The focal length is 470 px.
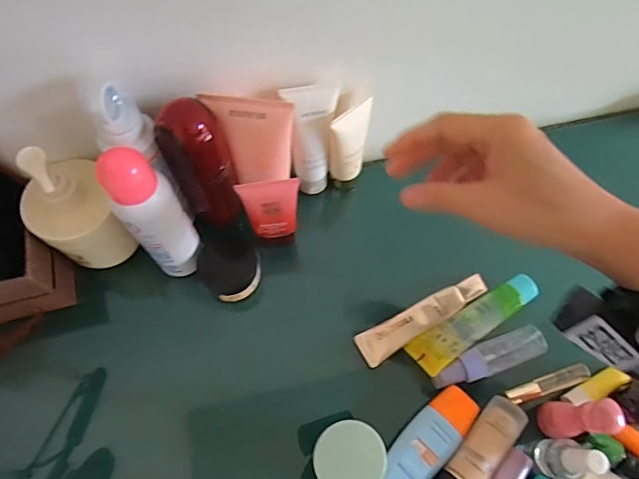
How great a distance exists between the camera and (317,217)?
60.6 cm

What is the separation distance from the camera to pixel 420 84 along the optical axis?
92.6cm

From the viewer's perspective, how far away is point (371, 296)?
66.3 centimetres

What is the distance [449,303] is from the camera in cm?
45.9

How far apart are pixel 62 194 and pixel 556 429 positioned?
465mm

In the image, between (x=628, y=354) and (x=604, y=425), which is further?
(x=604, y=425)

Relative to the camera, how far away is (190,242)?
1.469 ft

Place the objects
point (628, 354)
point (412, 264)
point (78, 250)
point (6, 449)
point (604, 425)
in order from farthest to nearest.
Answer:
point (6, 449), point (412, 264), point (78, 250), point (604, 425), point (628, 354)

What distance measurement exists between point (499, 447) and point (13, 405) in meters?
0.825

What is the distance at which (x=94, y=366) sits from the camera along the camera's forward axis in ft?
3.126

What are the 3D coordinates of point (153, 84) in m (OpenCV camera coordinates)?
(-0.131, -0.123, 0.375)

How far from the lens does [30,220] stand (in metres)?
0.403

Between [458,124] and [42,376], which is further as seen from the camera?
[42,376]

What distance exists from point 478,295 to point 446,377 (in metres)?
0.091

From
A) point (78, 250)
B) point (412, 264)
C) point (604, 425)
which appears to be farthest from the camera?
point (412, 264)

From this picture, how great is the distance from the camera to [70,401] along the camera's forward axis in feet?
3.038

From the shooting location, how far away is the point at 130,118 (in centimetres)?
35.5

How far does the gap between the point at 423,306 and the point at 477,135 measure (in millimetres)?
230

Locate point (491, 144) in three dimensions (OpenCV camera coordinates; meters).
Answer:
(0.097, -0.053, 0.258)

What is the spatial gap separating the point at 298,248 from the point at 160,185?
30.3 cm

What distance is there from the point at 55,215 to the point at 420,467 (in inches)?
14.69

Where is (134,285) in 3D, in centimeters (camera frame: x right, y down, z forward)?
(-20.9, 5.2, 53.8)

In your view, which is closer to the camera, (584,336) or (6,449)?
(584,336)
